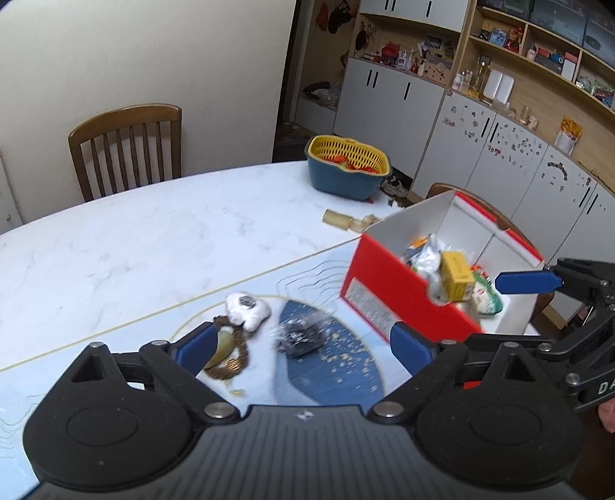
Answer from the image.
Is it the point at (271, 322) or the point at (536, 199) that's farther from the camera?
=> point at (536, 199)
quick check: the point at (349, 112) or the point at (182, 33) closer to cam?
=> point at (182, 33)
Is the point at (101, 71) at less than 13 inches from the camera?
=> no
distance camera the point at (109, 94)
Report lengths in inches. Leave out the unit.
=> 30.2
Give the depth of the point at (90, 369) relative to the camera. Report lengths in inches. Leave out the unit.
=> 2.8
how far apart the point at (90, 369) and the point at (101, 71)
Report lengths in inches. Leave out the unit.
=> 45.4
